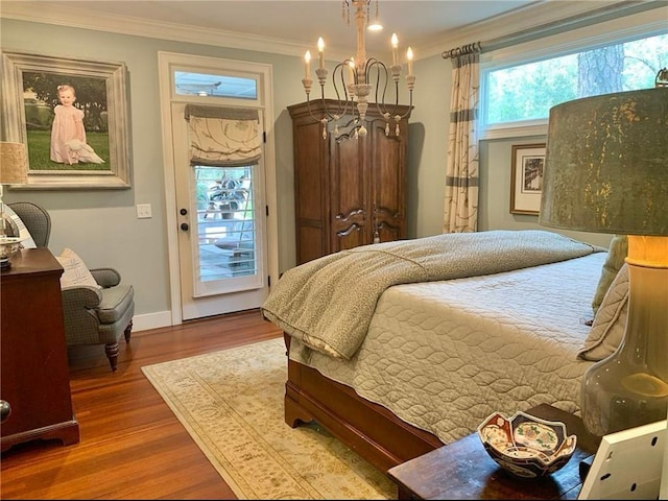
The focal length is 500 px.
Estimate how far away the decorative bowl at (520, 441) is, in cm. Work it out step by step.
Endpoints: (477, 428), (573, 453)
Actual span ≈ 22.6 cm
Span in pixels = √((573 - 477)² + (453 - 428)²) = 99 px
Distance from the camera = focal length · actual span / span in pixels = 500 · 22.6 / 99 = 114.1 cm
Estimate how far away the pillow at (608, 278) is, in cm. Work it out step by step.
Endpoints: (621, 235), (593, 316)
Actual span ≈ 29.5 cm
Span in pixels = √((621 - 593)² + (316 - 235)²) = 86 px
Distance from the camera = focal length · actual span / span in pixels = 500 · 29.5 / 86 = 171.5 cm
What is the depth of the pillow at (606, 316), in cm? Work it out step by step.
Endpoints: (626, 265), (580, 359)
Actual span ≈ 28.6 cm
Span in pixels = √((626 - 580)² + (359 - 265)²) = 105 px
Distance from the camera = focal length · actual span / span in pixels = 500 · 28.6 / 105 = 136.2 cm
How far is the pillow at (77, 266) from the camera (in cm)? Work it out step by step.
Endpoints: (65, 248), (93, 288)
Actual span ≈ 33.7 cm
Span in pixels = √((93 - 65)² + (288 - 248)²) = 49 px
Distance from the camera = focal length · actual span / span in pixels = 500 · 33.7 / 49 = 343.9 cm
